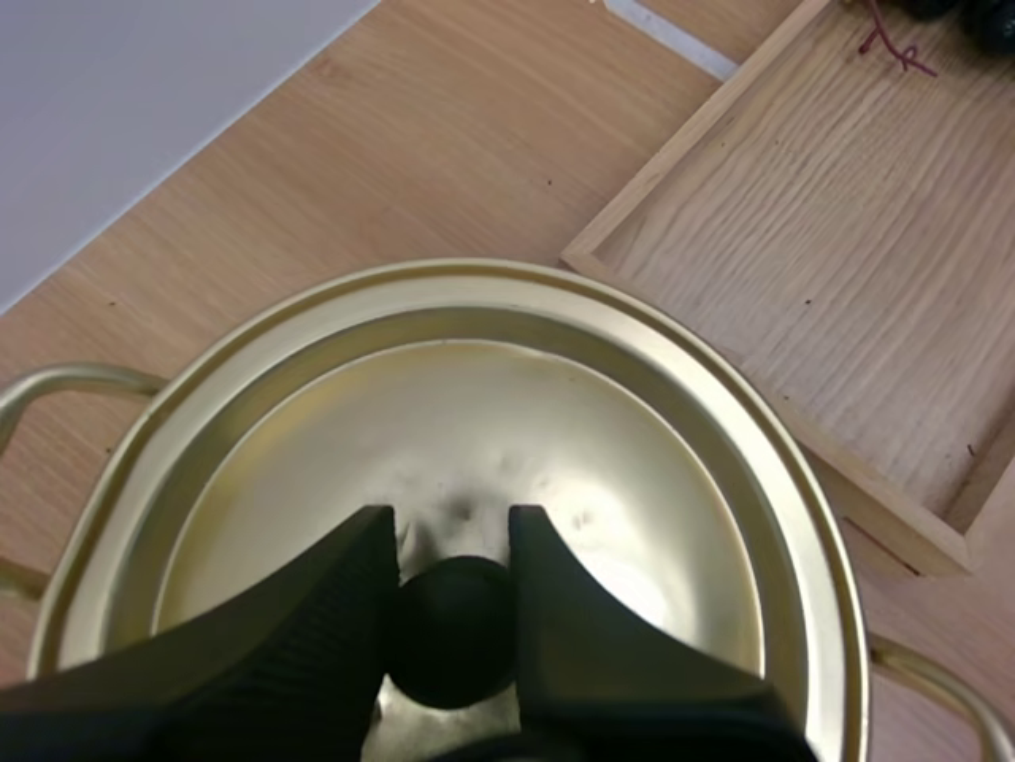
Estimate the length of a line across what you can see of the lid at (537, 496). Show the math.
Real size: about 16.0 cm
Edge pixels: (116, 451), (835, 529)
Size in the image = sqrt((835 - 116)^2 + (529 - 451)^2) = 723 px
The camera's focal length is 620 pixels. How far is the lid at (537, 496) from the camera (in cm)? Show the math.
Distance from the camera = focal length * real size / size in the image = 620 * 16.0 / 723 = 13.7 cm
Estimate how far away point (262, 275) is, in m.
0.231
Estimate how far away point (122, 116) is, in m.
0.251
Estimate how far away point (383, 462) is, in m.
0.141
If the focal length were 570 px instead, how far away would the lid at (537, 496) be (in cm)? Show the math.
Distance from the camera = focal length * real size / size in the image = 570 * 16.0 / 723 = 12.6 cm
